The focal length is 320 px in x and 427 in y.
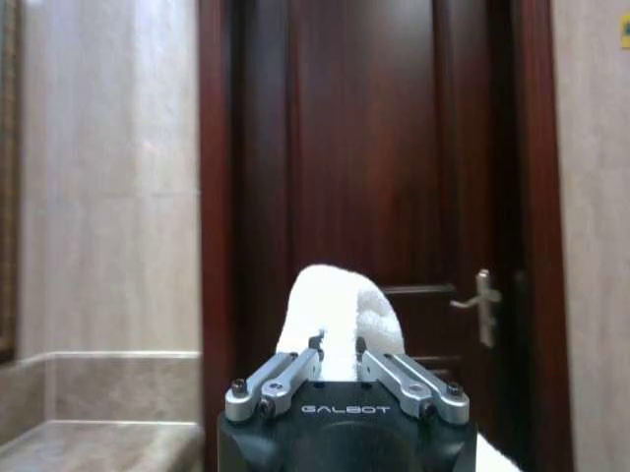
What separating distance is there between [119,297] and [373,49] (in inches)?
32.28

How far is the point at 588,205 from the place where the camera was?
0.72 m

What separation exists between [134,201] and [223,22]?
40.3 centimetres

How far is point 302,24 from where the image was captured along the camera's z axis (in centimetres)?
89.1

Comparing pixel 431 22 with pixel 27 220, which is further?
pixel 431 22

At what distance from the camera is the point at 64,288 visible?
0.81 meters

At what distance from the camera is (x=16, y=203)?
27.25 inches

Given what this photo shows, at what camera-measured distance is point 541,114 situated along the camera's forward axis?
72.0cm

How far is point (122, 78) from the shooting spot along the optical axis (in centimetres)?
82.6

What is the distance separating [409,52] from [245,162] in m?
0.50

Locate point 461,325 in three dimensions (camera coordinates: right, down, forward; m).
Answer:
(0.368, 0.168, 0.824)

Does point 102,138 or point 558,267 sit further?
point 102,138

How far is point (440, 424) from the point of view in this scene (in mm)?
126

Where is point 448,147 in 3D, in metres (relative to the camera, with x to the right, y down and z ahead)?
(0.342, -0.183, 0.845)

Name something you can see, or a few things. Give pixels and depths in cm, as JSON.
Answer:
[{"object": "towel", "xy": [340, 319], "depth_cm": 20.1}]

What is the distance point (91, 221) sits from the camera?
812 mm

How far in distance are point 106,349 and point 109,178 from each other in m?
0.32
